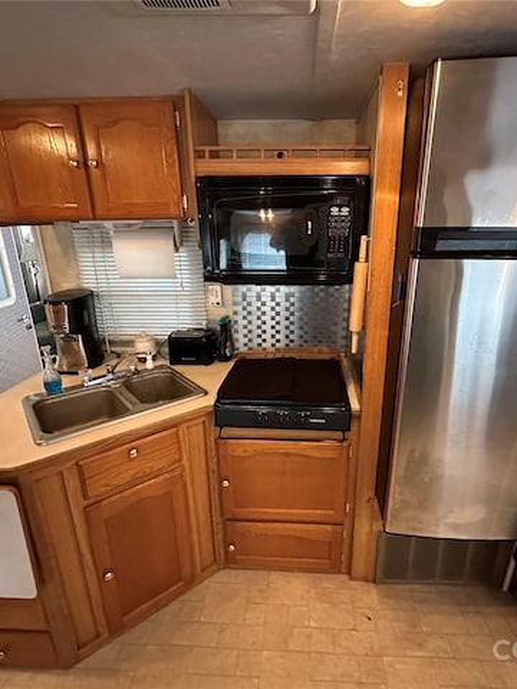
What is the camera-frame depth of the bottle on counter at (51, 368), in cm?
159.9
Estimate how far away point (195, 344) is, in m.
1.912
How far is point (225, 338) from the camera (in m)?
1.975
